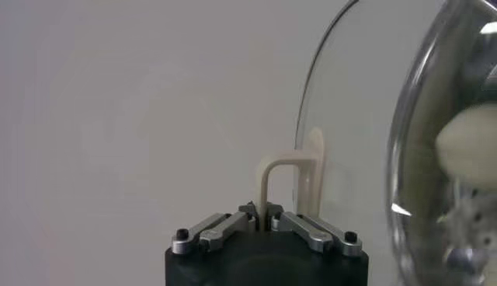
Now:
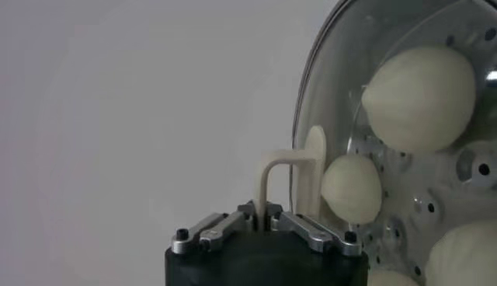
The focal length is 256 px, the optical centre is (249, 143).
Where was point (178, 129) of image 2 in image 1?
[256, 84]
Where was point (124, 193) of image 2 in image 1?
[192, 143]
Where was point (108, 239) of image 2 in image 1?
[171, 186]
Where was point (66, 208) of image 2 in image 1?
[138, 149]
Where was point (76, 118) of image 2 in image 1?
[158, 61]
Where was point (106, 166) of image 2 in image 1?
[180, 114]
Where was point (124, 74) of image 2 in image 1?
[211, 19]
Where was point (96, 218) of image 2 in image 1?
[163, 164]
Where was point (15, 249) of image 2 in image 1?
[92, 179]
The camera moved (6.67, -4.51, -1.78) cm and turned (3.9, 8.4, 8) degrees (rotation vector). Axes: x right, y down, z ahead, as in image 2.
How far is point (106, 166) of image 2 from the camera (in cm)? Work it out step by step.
In image 1: (180, 114)
Lens distortion: small
With the camera's turn undone = (180, 114) rotated by (-3.9, -8.4, -8) degrees = (136, 143)
Disparity in x = 136 − 106 = 30 px
Pixels from centre = 136 − 249 = -113 px
Depth = (focal length × move right − pixels from centre × move ahead) / disparity = (256 × 6.67 − (-113) × (-1.78)) / 30 = (1707.52 − 201.14) / 30 = 1506.38 / 30 = 50.2 cm
